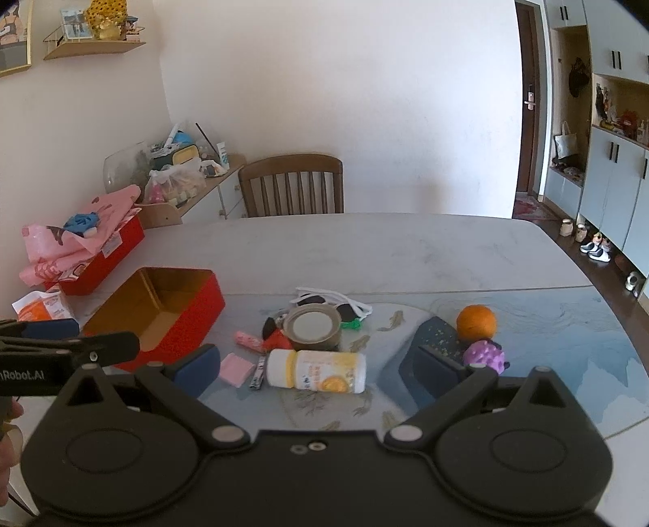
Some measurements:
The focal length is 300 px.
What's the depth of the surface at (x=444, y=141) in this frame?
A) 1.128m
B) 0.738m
A) 1.128m
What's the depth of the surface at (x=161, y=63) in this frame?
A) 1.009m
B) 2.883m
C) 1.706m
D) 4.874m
A) 1.009m
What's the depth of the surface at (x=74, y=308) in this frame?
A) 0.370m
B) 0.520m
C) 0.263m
B) 0.520m
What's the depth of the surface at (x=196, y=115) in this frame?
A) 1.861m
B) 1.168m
B) 1.168m
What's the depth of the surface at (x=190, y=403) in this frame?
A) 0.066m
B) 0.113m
A) 0.066m
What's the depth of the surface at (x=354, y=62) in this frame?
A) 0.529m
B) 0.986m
B) 0.986m
